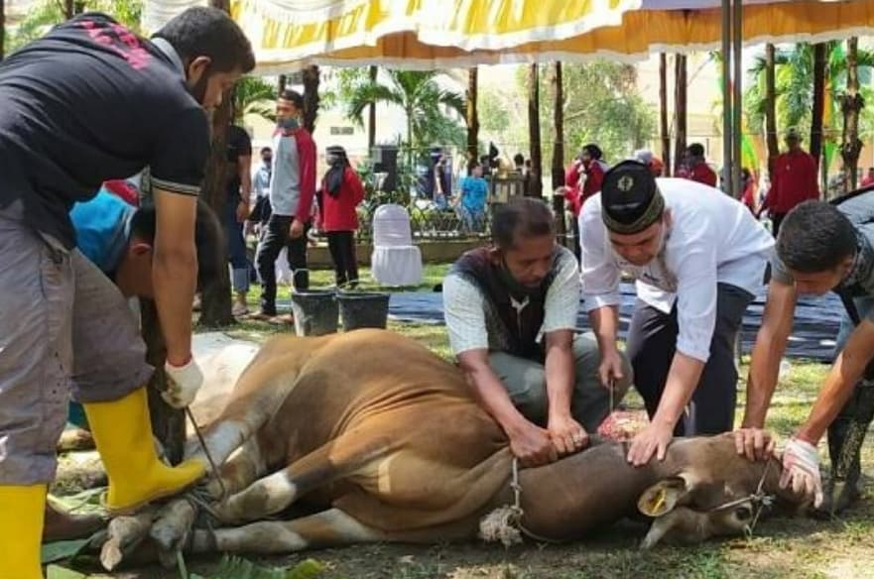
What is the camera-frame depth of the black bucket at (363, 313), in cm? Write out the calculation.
Edge pixels: (339, 311), (388, 311)
Actual size across the line of sight ~ 32.8 cm
Apparent size = 388 - 339 = 49 px
Focal length ~ 1300 px
Distance = focal length * actual size / apparent size = 1300 * 32.8 / 49 = 870.2 cm
